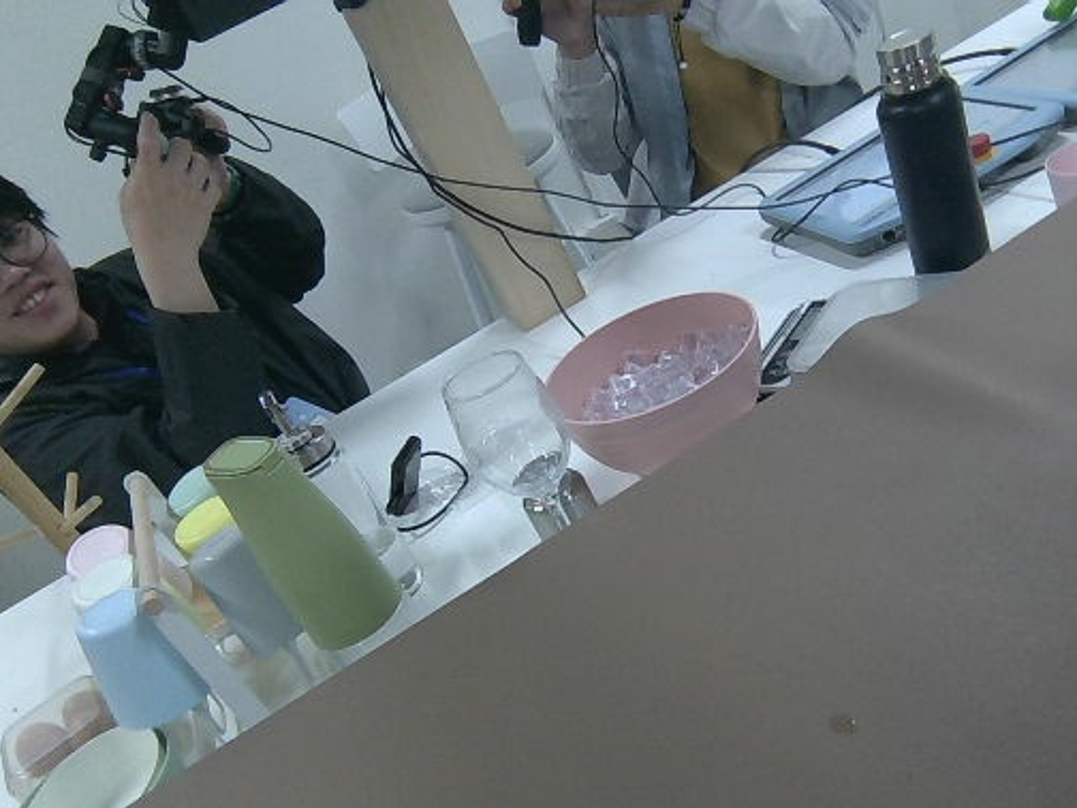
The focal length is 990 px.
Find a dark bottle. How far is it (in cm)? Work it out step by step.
Position in the image: (919, 116)
Edges: (888, 159), (967, 143)
Apparent size = √((967 − 888)² + (159 − 143)²) = 81 px
True size ≈ 6.7 cm
Distance from the camera = focal length × true size ÷ apparent size = 990 × 6.7 ÷ 81 = 81.9 cm
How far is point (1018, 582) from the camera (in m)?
0.490
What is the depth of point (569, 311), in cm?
124.5
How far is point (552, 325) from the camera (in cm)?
122.9
